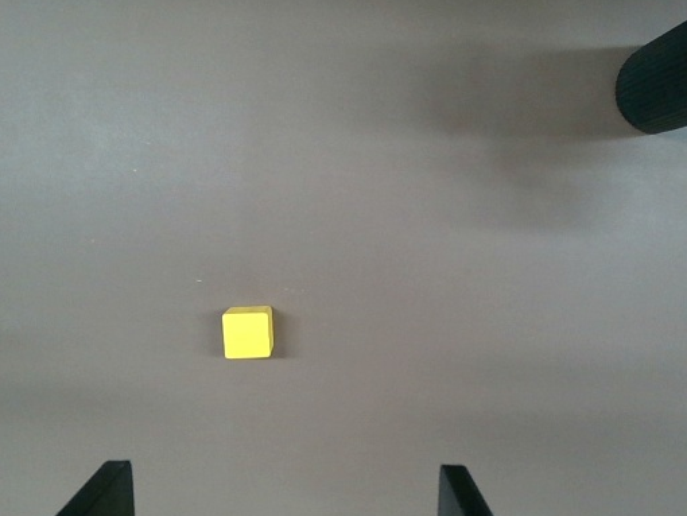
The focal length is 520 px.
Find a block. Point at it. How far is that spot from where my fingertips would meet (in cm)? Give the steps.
Where the fingertips would meet: pixel (291, 477), depth ≈ 16.4 cm
Block: pixel (248, 325), depth ≈ 55.4 cm
Ahead = object depth - fingertip depth = 55.4 - 16.4 = 39.0 cm
Right of the fingertips ≈ -7.1 cm
Down from the fingertips ≈ -2.0 cm
Distance = sqrt(ahead^2 + right^2 + down^2) = sqrt(39.0^2 + (-7.1)^2 + (-2.0)^2) = 39.7 cm
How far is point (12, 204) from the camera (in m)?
0.602
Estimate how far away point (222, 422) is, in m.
0.628
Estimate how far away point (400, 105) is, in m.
0.577
